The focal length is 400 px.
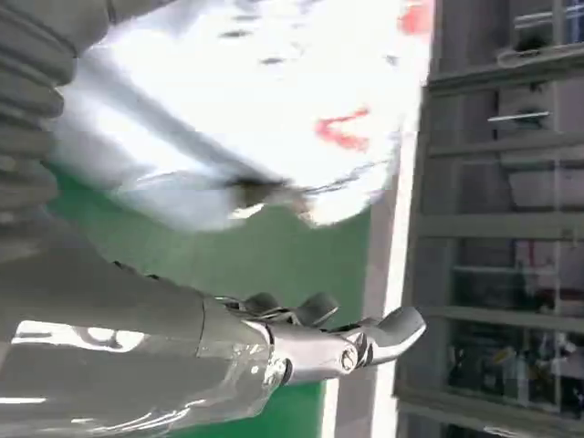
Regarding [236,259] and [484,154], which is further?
[484,154]

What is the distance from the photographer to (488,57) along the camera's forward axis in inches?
114.18

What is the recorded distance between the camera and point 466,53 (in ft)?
9.77

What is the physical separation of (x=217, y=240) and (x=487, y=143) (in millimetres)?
2710

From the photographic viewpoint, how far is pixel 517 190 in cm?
258.5

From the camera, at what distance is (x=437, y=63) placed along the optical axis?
3055mm

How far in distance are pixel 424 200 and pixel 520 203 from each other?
2.106 feet

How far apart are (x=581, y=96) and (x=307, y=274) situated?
2.79 m

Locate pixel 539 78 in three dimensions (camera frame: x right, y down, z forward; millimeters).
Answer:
(1627, -928, 2465)

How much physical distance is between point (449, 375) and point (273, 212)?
2.54 metres

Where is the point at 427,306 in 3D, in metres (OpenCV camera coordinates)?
(0.936, 0.601, 2.656)

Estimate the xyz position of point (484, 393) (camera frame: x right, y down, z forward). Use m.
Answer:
(1.225, 1.116, 2.411)

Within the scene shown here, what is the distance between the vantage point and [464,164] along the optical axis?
277.6 cm

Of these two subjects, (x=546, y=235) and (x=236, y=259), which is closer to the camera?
(x=236, y=259)

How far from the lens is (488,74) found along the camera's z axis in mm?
2620

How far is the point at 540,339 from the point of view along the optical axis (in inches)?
90.25

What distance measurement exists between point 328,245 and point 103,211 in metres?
0.35

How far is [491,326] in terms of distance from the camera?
2.44m

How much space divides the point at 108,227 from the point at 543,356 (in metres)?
2.71

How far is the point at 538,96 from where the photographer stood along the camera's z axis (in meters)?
2.58
